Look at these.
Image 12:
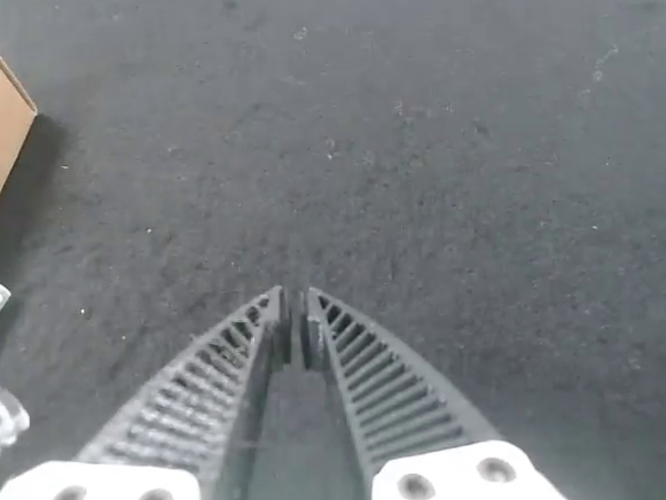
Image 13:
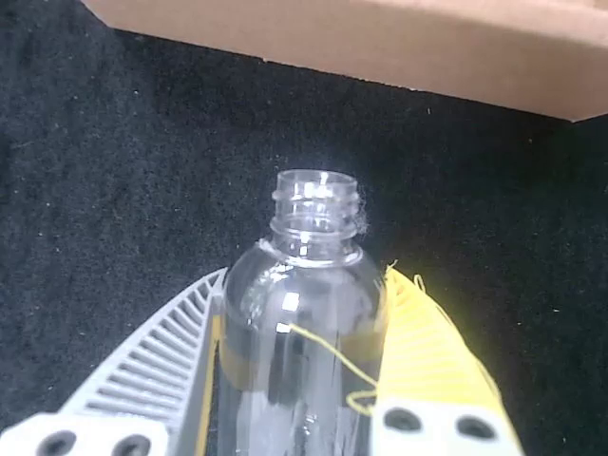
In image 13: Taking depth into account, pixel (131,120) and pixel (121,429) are twelve centimetres apart.
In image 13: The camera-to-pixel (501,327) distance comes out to fifteen centimetres.
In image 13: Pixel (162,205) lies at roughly fifteen centimetres from the camera.
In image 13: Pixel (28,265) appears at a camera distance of fifteen centimetres.
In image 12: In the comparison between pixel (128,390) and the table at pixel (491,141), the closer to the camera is pixel (128,390).
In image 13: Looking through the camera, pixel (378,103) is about sixteen centimetres away.
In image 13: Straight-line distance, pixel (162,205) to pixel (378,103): nine centimetres.
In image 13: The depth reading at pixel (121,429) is seven centimetres.
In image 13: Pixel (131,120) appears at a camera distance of sixteen centimetres.
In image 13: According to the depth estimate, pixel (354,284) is eleven centimetres from the camera.
